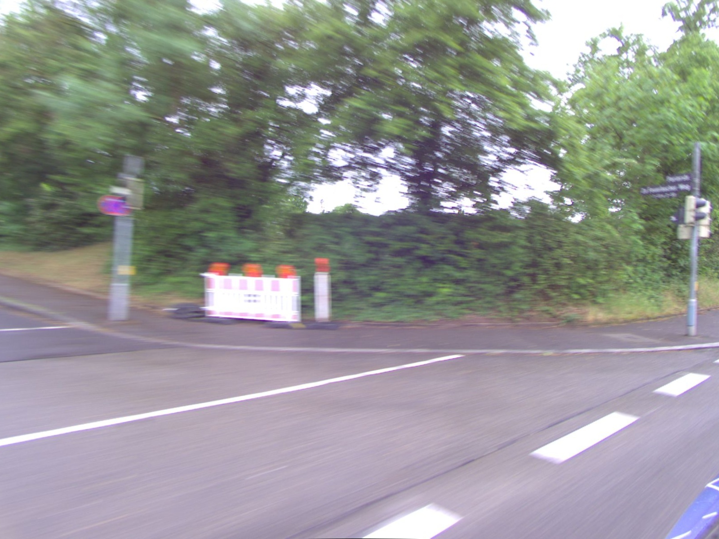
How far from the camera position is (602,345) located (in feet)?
27.5

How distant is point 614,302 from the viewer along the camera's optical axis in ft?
37.7

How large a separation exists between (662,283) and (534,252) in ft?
21.0

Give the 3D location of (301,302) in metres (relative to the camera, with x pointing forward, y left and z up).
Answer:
(10.52, 1.35, -0.76)

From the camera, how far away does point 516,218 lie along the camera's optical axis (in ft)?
33.5

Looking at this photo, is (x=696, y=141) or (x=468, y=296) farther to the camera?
(x=696, y=141)

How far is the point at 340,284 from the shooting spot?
1067 cm

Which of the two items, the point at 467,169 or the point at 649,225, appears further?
the point at 649,225

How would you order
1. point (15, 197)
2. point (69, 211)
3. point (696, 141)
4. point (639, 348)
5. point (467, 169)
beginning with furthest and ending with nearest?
1. point (15, 197)
2. point (69, 211)
3. point (696, 141)
4. point (467, 169)
5. point (639, 348)

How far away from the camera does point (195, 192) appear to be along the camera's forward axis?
469 inches

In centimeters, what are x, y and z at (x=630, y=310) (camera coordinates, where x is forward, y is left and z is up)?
(1151, -701, -103)

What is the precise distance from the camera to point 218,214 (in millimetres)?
11563

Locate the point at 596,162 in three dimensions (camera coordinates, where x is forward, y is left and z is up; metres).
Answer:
(11.29, -6.06, 2.62)

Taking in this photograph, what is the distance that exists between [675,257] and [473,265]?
35.5ft

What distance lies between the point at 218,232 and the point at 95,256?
7.21 metres

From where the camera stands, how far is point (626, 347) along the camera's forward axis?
8226 millimetres

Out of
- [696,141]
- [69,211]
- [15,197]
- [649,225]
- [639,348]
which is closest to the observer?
[639,348]

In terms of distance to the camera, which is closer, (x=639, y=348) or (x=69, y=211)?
(x=639, y=348)

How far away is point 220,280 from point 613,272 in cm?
982

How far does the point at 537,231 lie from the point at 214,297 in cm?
820

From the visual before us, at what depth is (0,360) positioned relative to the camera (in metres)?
6.32

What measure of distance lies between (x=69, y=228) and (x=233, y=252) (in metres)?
10.4

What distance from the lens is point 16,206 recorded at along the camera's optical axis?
18054 mm
